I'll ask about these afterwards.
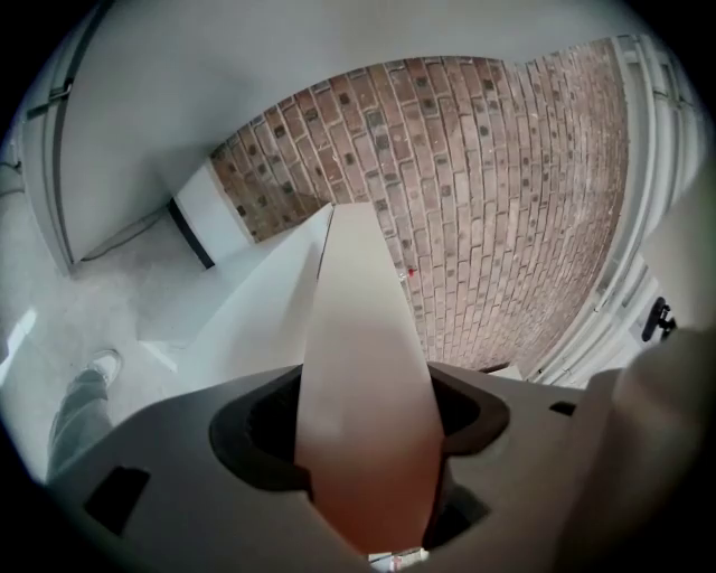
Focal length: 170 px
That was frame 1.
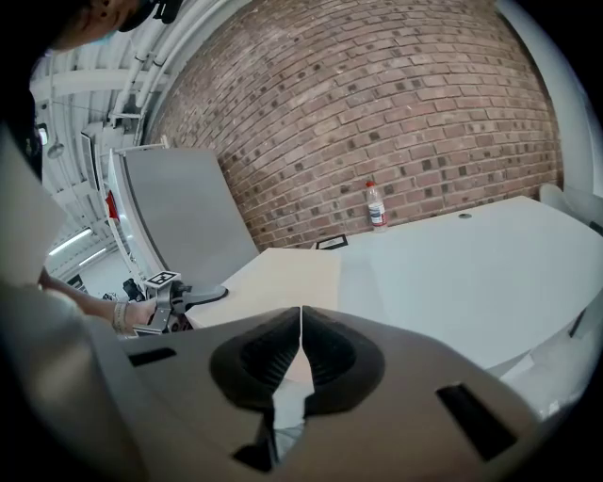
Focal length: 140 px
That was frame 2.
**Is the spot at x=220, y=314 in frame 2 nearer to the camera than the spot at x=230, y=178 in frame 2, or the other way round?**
The spot at x=220, y=314 in frame 2, by the look of it.

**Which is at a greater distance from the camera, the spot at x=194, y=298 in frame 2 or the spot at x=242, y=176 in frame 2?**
The spot at x=242, y=176 in frame 2, by depth.

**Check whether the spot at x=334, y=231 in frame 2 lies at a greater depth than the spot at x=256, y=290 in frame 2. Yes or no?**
yes

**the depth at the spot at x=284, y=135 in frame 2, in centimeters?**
It's 60.2cm away.

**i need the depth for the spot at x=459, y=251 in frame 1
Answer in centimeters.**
That's 65.0cm.

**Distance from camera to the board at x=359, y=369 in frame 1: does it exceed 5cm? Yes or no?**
yes

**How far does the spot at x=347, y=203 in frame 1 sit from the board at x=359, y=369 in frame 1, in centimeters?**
Around 57.7cm, point to point.

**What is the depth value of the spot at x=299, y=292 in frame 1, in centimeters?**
It's about 27.6cm away.

